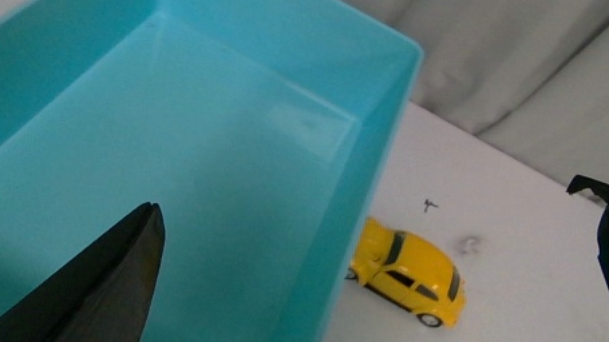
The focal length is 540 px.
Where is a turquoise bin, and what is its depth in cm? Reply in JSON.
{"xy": [181, 76], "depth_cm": 46.8}
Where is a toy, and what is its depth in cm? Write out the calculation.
Location: (404, 267)
Endpoints: (393, 300), (428, 242)
Size in the image = √((428 − 393)² + (300 − 242)²) = 68 px
Physical size ≈ 5.0 cm
Depth = focal length × physical size / size in the image = 540 × 5.0 / 68 = 39.7 cm
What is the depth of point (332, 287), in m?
0.274
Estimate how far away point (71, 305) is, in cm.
7.1
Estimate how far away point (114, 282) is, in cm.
7.9
